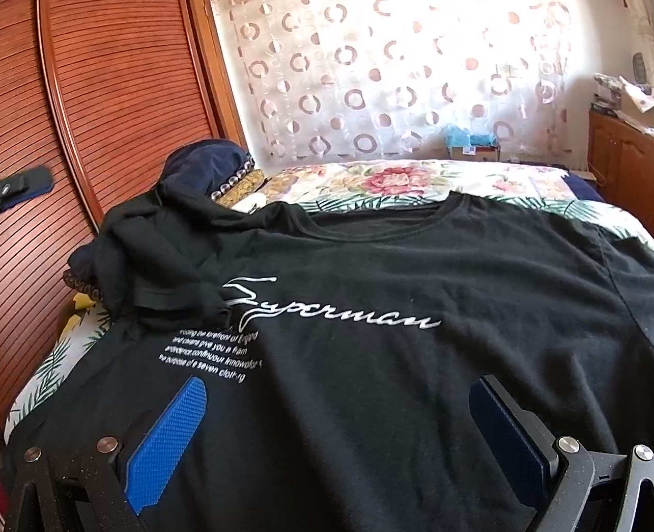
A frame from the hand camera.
Comparing the surface at x=156, y=492 and the surface at x=396, y=165, the more distant object is the surface at x=396, y=165.
From the look of it, the surface at x=166, y=427 is 3.2 in from the camera.
The scene depth at the surface at x=305, y=41 is 67.0 in.
The surface at x=245, y=162 has a depth from the camera of 19.3 in.
Relative to the camera, the surface at x=214, y=229 sits at a depth of 15.6 in.
Measured point to point, the surface at x=245, y=162 and the surface at x=214, y=229 are 6.0 in apart.
